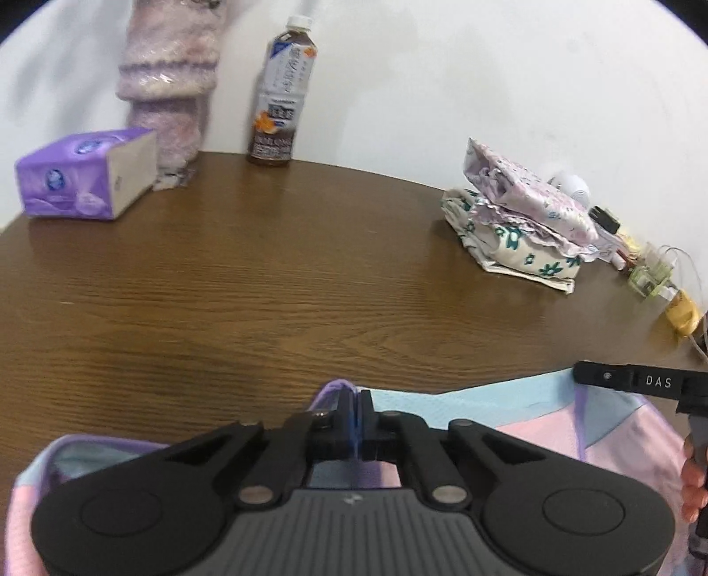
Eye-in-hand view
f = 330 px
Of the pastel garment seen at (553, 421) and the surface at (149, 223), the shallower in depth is the pastel garment seen at (553, 421).
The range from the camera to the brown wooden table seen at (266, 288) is 221 mm.
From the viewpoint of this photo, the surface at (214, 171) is 345 mm away.
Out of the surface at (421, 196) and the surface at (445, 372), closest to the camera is the surface at (445, 372).
